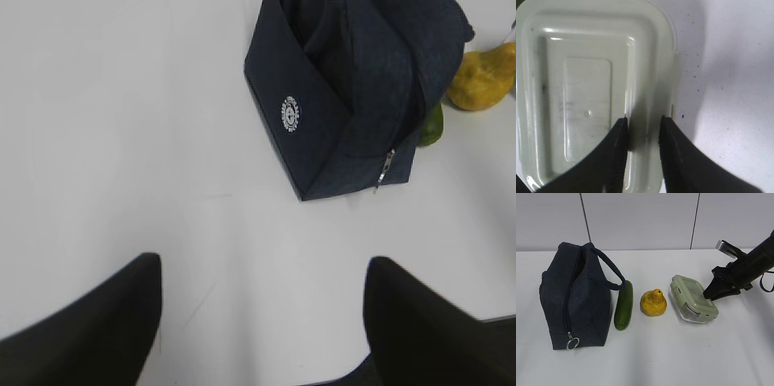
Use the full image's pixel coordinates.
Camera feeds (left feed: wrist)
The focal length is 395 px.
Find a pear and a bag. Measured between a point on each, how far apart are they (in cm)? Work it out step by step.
Pear: at (488, 77), depth ≈ 28.3 cm
Bag: at (355, 89), depth ≈ 19.0 cm
Difference across the image ≈ 12.0 cm
Depth difference = 28.3 - 19.0 = 9.3 cm
Straight-line distance = √(difference across the image² + depth difference²) = √(12.0² + 9.3²) = 15.2 cm
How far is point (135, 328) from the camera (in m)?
0.097
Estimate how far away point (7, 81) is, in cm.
30.9
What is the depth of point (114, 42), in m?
0.340
